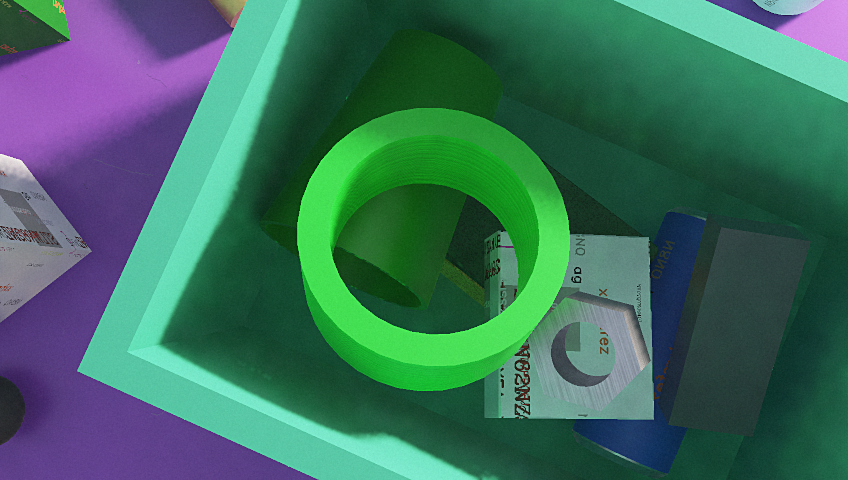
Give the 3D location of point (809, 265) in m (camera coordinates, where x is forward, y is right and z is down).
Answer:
(0.555, 0.212, 0.014)

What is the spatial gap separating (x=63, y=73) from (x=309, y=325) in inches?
7.75

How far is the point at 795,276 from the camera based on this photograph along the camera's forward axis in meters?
0.455

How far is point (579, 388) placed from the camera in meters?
0.378

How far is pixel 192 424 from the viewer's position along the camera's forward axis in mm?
553

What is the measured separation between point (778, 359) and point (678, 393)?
10.7 cm

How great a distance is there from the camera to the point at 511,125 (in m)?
0.558

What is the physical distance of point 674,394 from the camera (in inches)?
18.73

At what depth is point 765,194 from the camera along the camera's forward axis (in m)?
0.519

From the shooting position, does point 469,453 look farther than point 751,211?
No

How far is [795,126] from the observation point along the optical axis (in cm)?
38.9

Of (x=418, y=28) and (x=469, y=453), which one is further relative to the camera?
(x=418, y=28)

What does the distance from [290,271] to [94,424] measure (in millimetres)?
136

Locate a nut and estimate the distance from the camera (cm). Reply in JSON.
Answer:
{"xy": [558, 364], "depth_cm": 38.7}

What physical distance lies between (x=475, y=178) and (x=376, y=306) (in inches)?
6.69

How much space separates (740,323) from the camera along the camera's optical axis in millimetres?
462

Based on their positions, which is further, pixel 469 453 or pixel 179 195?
pixel 469 453

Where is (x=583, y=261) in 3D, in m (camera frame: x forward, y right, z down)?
(0.453, 0.072, 0.010)
